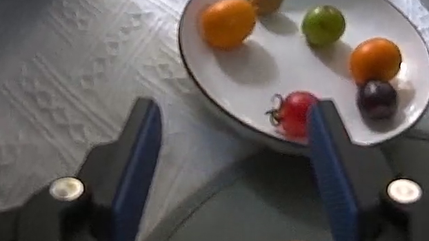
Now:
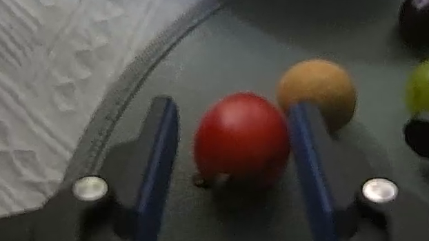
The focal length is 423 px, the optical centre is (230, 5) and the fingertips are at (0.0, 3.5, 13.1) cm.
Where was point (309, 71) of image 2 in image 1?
out of view
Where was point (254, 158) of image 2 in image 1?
out of view
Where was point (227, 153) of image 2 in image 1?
out of view
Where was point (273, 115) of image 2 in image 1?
out of view
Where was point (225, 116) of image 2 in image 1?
out of view
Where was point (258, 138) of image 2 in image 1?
out of view
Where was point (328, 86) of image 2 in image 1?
out of view
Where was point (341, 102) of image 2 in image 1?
out of view
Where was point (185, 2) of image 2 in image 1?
[209, 171]
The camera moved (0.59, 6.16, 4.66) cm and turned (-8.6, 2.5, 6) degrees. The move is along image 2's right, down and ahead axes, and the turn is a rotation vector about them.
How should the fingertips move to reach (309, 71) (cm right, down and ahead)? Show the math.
Same point in image 1: out of view, so can't triangulate
Depth by eye ≈ 14.1 cm
Right of the camera = (x − centre x) × depth ÷ focal length = (309 − 230) × 14.1 ÷ 423 = 2.6 cm
Down from the camera = (y − centre y) × depth ÷ focal length = (71 − 5) × 14.1 ÷ 423 = 2.2 cm
From the fingertips = (right, down, depth) − fingertips = (2.6, 2.2, 14.1) − (0.0, 3.5, 13.1) = (2.6, -1.3, 1.0) cm
Between the fingers? maybe
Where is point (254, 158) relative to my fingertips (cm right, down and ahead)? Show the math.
Same point in image 1: out of view, so can't triangulate
Depth by eye ≈ 11.3 cm
Right of the camera ≈ 0.7 cm
Down from the camera ≈ 4.3 cm
From the fingertips = (right, down, depth) − fingertips = (0.7, 4.3, 11.3) − (0.0, 3.5, 13.1) = (0.7, 0.8, -1.8) cm
Between the fingers? yes
